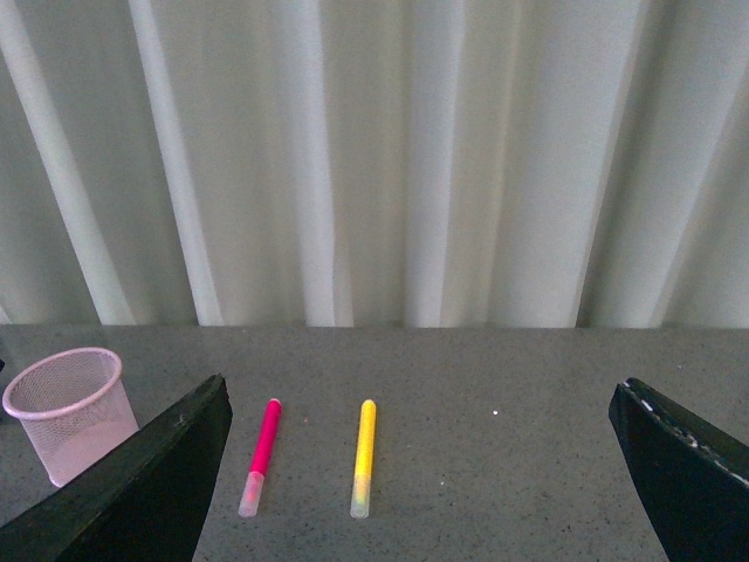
1. Is the pink pen at pixel (251, 497) within the 200 mm mark from the gripper's fingertips when measured in a straight line? Return a boolean.
false
2. If the goal is to close the gap to the cup at pixel (84, 427), should the gripper travel up or down in the image?
down
3. Across the image, toward the cup at pixel (84, 427), which way does the pink pen at pixel (251, 497) need to go? Left or right?
left
